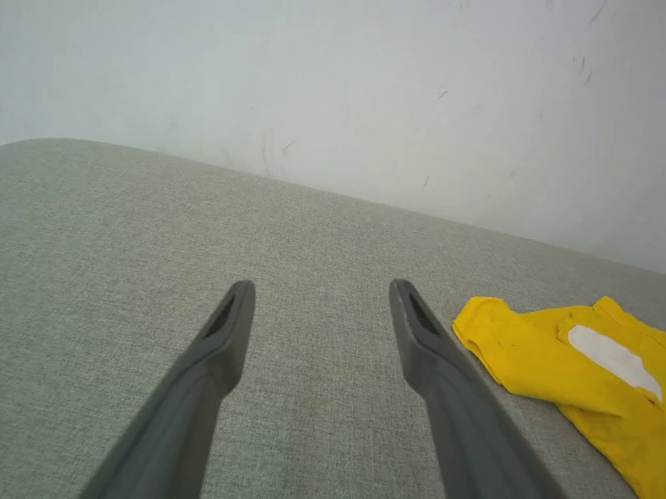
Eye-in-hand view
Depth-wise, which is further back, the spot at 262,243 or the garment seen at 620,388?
The spot at 262,243 is further.
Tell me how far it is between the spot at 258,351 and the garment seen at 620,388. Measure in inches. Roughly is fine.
Somewhere around 9 in.
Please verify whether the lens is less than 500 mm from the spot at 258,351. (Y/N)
Y
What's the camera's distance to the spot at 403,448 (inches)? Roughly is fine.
Its depth is about 7 in.
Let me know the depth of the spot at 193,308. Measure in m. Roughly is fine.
About 0.23 m from the camera.
